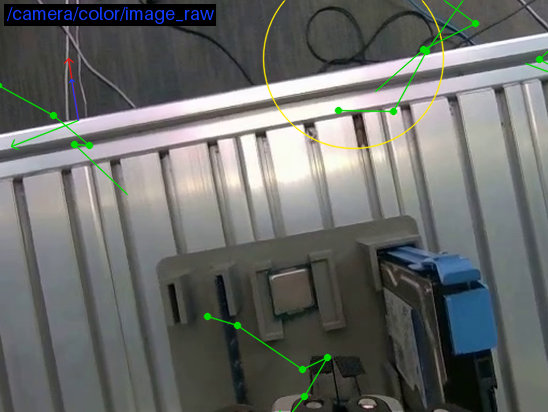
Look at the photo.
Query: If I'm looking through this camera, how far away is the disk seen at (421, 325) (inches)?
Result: Looks like 8.4 inches.
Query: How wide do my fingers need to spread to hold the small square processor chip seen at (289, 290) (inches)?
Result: I'd put it at 1.2 inches.
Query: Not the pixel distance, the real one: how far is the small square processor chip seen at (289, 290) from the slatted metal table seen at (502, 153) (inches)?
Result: It comes to 8.1 inches.
